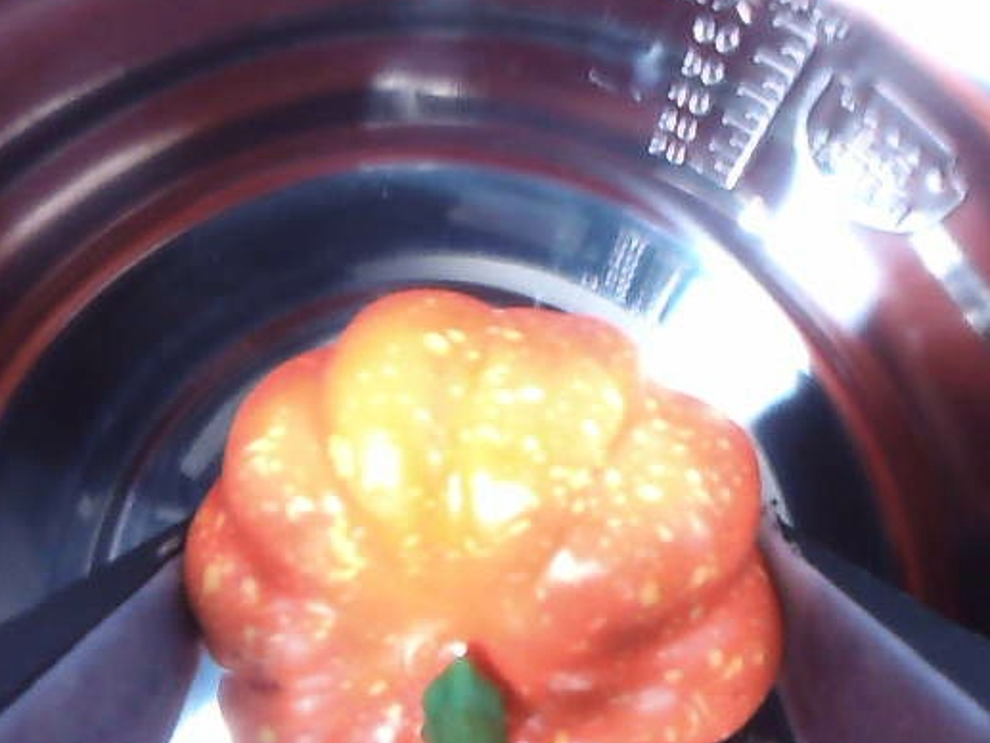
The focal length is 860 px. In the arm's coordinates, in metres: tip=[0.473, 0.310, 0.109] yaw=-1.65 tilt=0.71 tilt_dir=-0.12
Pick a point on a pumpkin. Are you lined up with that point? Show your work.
Pumpkin: pixel (481, 563)
Spot straight below the gripper: (483, 537)
Error right in the picture ≈ -0.002 m
Error up in the picture ≈ -0.008 m
Picture right, in the arm's axes = (cos(yaw), sin(yaw)) = (cos(-1.65), sin(-1.65)) = (-0.079, -0.997)
Picture up, in the arm's axes = (-sin(yaw), cos(yaw)) = (0.997, -0.079)
Move = error right × picture right + error up × picture up = -0.002 × (-0.079, -0.997) + (-0.008) × (0.997, -0.079) = (-0.008, 0.003) m
Target = tip + move = (0.473, 0.310) + (-0.008, 0.003) = (0.465, 0.313) m
Length of the move = √((-0.008)² + 0.003²) = 0.009 m
Lined up (within 0.02 m)? 0.009 < 0.02, so yes
